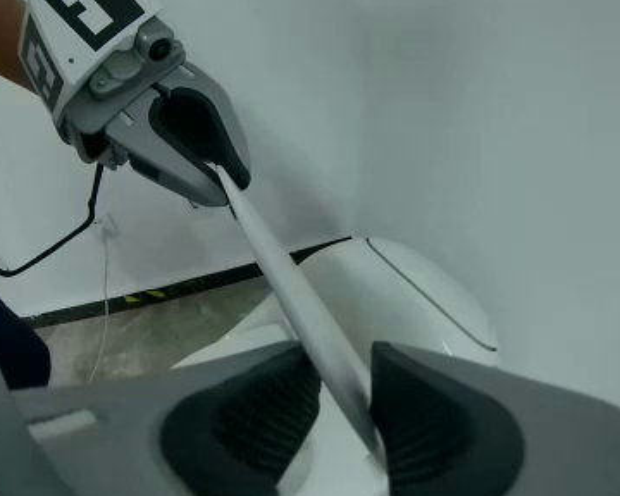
### Is the spot at pixel <431, 138> nearer than 30 centimeters to the camera or not?
No

### Of the spot at pixel <140, 293> and the spot at pixel <465, 317>, which has the smaller depth?
The spot at pixel <465, 317>

### Camera-to-spot at pixel <207, 7> range?
48.0 centimeters

### Range to the spot at pixel <579, 291>?
30.5 centimeters

### What is the depth value of the spot at pixel <514, 345>?
46.8 centimeters

### How far does the spot at pixel <460, 164> lie from the point of view of this shot?
49.8 centimeters

